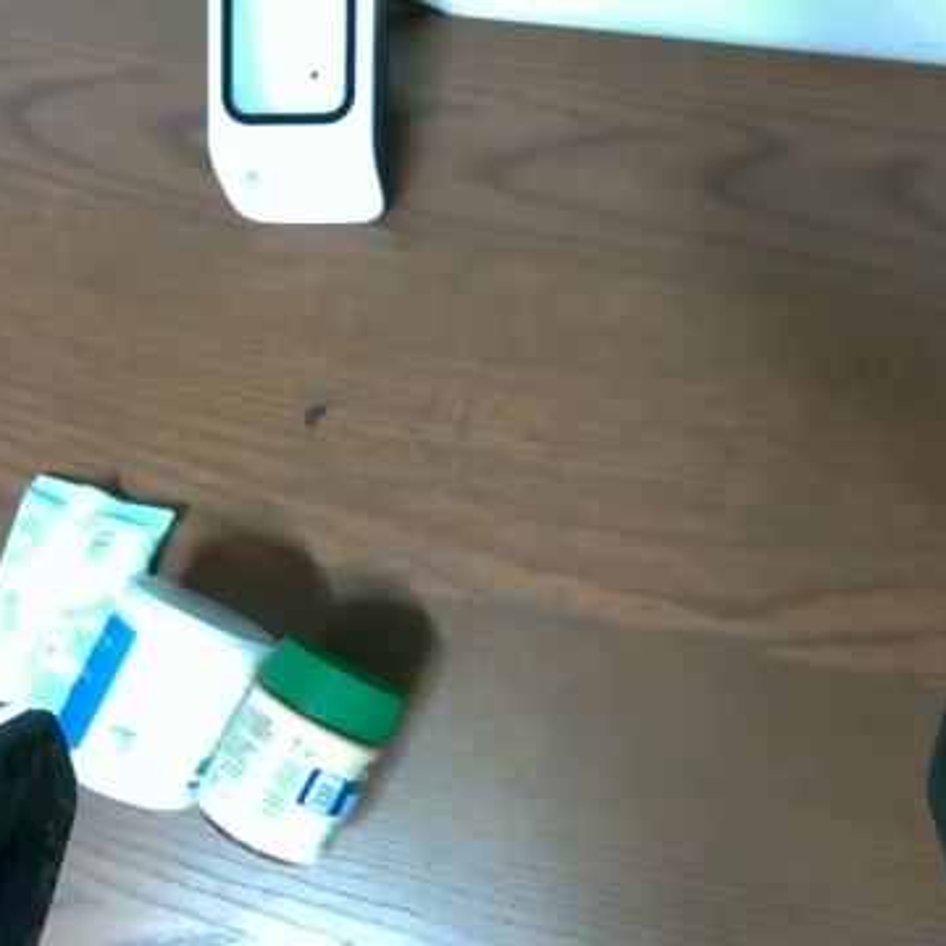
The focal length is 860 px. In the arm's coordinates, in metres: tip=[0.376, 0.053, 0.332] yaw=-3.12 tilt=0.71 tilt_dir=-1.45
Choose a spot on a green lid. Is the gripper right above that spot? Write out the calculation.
Green lid: pixel (311, 679)
Spot straight below the gripper: (549, 731)
Error right in the image ~ -0.104 m
Error up in the image ~ 0.022 m
Image right, in the arm's axes = (cos(yaw), sin(yaw)) = (cos(-3.12), sin(-3.12)) = (-1.000, -0.022)
Image up, in the arm's axes = (-sin(yaw), cos(yaw)) = (0.022, -1.000)
Move = error right * image right + error up * image up = -0.104 * (-1.000, -0.022) + 0.022 * (0.022, -1.000) = (0.104, -0.020) m
Target = tip + move = (0.376, 0.053) + (0.104, -0.020) = (0.480, 0.033) m
Distance to move = sqrt(0.104**2 + (-0.020)**2) = 0.106 m
Lined up (within 0.02 m)? 0.106 >= 0.02, so no
